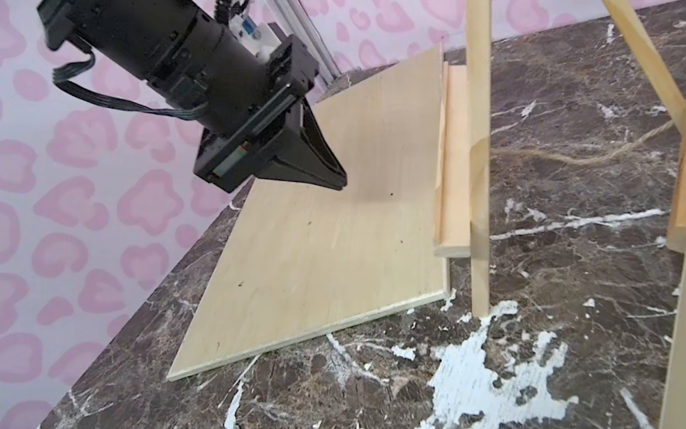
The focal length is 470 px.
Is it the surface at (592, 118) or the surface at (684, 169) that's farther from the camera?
the surface at (592, 118)
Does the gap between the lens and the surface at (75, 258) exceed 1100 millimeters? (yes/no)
no
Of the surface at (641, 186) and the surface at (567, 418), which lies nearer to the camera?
the surface at (567, 418)
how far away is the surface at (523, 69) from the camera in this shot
522 millimeters
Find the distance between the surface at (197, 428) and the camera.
425 millimeters
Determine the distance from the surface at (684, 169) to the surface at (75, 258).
697 millimeters
